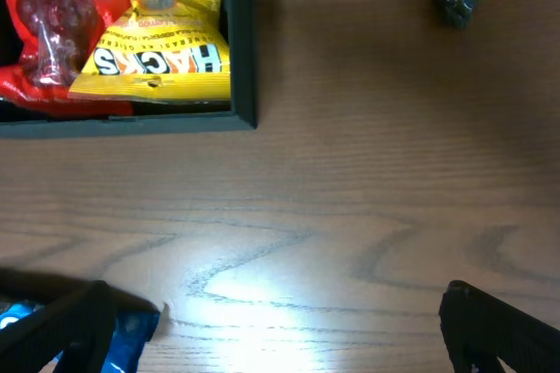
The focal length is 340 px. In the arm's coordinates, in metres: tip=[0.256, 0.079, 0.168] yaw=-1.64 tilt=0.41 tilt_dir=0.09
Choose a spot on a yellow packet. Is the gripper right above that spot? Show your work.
Yellow packet: pixel (160, 58)
Spot straight below the gripper: (291, 223)
Offset right in the image ≈ -0.086 m
Offset up in the image ≈ 0.115 m
Image right, in the arm's axes = (cos(yaw), sin(yaw)) = (cos(-1.64), sin(-1.64)) = (-0.069, -0.998)
Image up, in the arm's axes = (-sin(yaw), cos(yaw)) = (0.998, -0.069)
Move = offset right × image right + offset up × image up = -0.086 × (-0.069, -0.998) + 0.115 × (0.998, -0.069) = (0.121, 0.078) m
New position = tip + move = (0.256, 0.079) + (0.121, 0.078) = (0.377, 0.157) m
Length of the move = √(0.121² + 0.078²) = 0.144 m
Lined up (within 0.02 m)? 0.144 ≥ 0.02, so no
